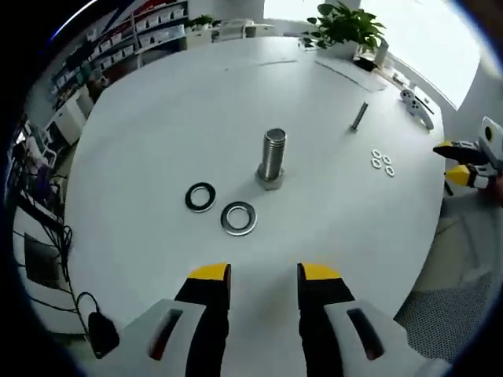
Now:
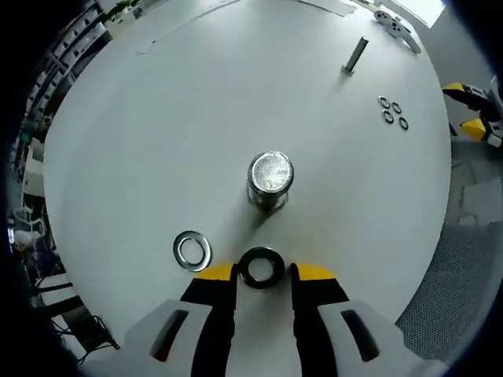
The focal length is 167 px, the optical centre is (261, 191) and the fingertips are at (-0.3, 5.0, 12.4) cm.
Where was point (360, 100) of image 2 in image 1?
[357, 149]
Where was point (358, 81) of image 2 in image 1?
[360, 137]
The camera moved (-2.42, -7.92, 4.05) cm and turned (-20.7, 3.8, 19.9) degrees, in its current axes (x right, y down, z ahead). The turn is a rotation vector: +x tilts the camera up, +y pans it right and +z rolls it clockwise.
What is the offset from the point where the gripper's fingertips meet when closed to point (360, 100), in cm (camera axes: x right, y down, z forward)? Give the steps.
Same point in image 1: (357, 149)
Lens distortion: too large to triangulate
Depth by eye ≈ 14.7 cm
Right of the camera ≈ 11.4 cm
Down from the camera ≈ -10.5 cm
From the fingertips = (right, down, depth) - fingertips = (11.4, -10.5, 14.7) - (-0.3, 5.0, 12.4) = (11.7, -15.5, 2.3) cm
Between the fingers? no
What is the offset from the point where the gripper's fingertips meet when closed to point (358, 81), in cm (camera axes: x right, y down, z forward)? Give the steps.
Same point in image 1: (360, 137)
Lens distortion: too large to triangulate
Depth by eye ≈ 15.1 cm
Right of the camera ≈ 12.3 cm
Down from the camera ≈ -14.0 cm
From the fingertips = (right, down, depth) - fingertips = (12.3, -14.0, 15.1) - (-0.3, 5.0, 12.4) = (12.6, -19.0, 2.7) cm
Between the fingers? no
